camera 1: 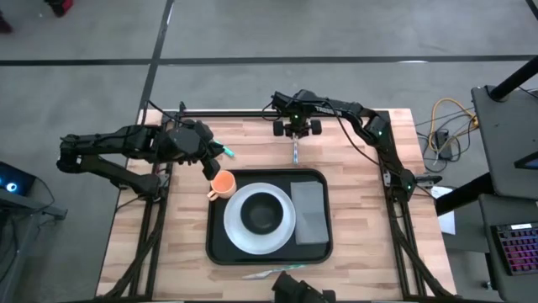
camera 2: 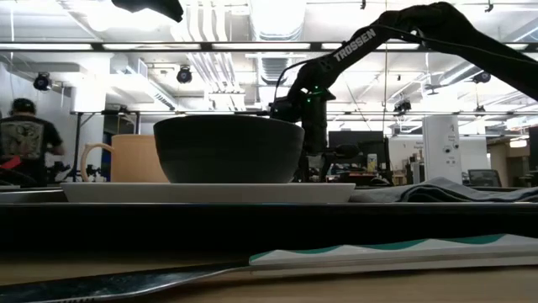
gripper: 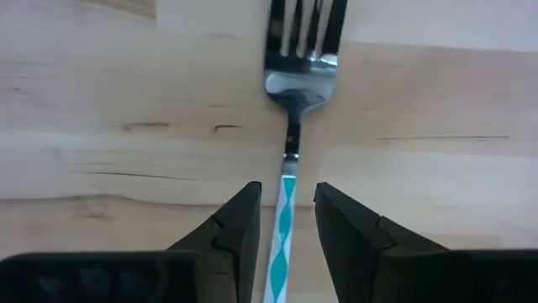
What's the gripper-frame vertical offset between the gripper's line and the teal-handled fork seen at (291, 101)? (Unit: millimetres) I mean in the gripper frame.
35 millimeters up
